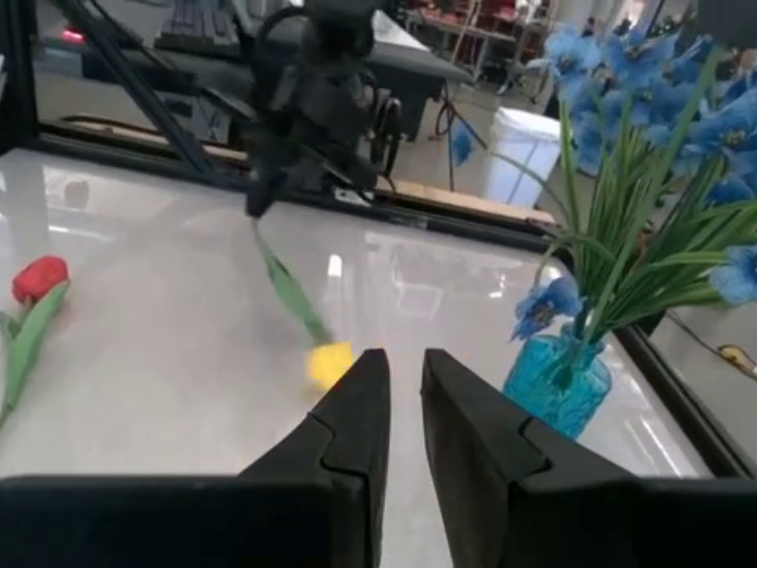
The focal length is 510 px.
Suppose the green leaf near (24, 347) stays put and the blue vase gets nudged toward it. Seen from the camera, does the blue vase slide left or right?
Left
With x increasing rightward in the image, would sorting the list [the green leaf, the blue vase] by ascending x leave it unchanged?
Yes
